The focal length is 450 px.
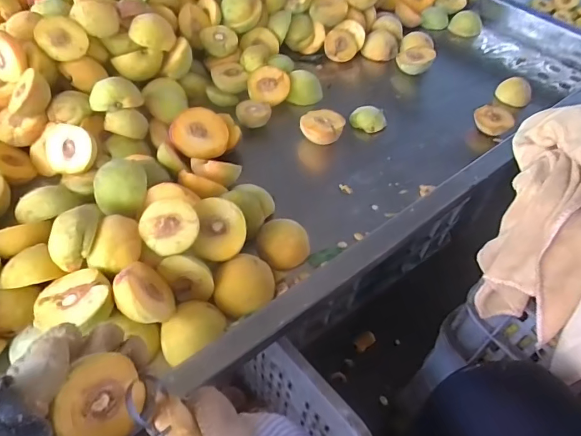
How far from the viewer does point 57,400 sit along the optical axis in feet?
0.817

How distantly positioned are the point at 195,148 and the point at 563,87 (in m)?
0.647

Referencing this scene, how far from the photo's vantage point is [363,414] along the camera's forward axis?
787 mm

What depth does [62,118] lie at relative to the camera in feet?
1.816

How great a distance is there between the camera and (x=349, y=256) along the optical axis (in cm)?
45.3

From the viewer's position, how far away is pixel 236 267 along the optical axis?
1.477 ft

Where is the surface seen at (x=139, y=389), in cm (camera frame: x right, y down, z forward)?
(-9.9, 11.1, 29.0)

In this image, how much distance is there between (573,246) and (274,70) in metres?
0.479

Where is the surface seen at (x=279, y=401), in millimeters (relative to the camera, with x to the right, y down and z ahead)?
(-16, 268, 653)

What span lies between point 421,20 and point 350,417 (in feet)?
2.436

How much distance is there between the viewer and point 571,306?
36.7 centimetres

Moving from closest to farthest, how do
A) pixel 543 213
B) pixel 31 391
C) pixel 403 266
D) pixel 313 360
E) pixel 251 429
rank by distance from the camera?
1. pixel 31 391
2. pixel 251 429
3. pixel 543 213
4. pixel 313 360
5. pixel 403 266

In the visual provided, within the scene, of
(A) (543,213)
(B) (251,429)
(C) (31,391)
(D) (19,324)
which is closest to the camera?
(C) (31,391)

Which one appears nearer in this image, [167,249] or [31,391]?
[31,391]

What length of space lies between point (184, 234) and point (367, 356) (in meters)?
0.550

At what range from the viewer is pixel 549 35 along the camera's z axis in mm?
870

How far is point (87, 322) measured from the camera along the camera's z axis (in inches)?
14.45

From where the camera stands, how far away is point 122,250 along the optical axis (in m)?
0.420

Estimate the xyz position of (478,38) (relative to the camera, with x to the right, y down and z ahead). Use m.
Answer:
(0.375, -0.357, 0.887)

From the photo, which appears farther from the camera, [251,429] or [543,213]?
[543,213]

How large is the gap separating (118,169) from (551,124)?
16.83 inches

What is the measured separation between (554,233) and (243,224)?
0.280 m

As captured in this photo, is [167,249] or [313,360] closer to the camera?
[167,249]
